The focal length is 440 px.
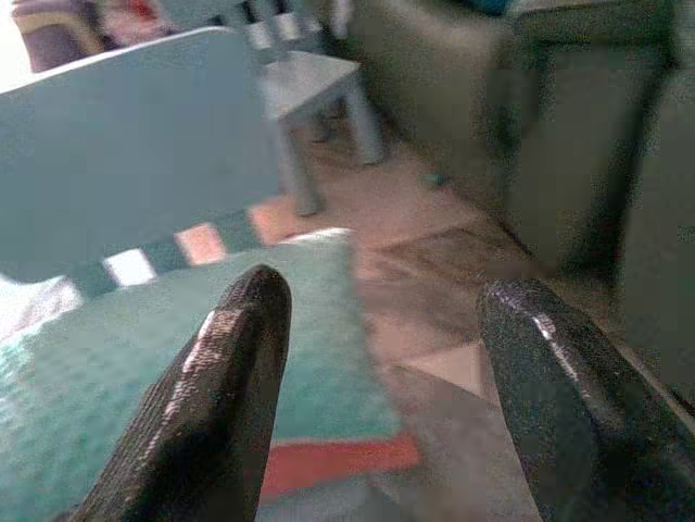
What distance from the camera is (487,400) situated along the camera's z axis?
2.573 ft

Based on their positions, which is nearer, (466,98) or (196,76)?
(196,76)

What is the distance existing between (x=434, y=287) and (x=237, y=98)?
623mm

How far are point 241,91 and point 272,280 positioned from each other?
0.422m

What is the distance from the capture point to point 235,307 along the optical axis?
0.250 feet

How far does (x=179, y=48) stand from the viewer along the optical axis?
43.5cm

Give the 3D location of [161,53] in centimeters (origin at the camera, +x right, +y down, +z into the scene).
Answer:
(-18.0, -20.0, 43.4)

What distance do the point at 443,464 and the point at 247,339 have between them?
30.09 inches

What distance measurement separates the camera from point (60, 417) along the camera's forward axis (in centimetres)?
37.8

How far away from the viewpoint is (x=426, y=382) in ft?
2.713

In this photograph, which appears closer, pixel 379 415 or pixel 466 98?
pixel 379 415

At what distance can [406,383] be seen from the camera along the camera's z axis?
0.833 m

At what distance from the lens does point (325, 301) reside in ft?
1.369

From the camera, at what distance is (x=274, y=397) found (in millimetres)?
84

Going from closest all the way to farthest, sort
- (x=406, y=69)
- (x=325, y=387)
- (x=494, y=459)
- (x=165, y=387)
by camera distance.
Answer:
(x=165, y=387) < (x=325, y=387) < (x=494, y=459) < (x=406, y=69)

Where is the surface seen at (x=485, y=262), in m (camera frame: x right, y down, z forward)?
(0.307, 0.010, 0.972)

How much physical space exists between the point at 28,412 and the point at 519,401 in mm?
450
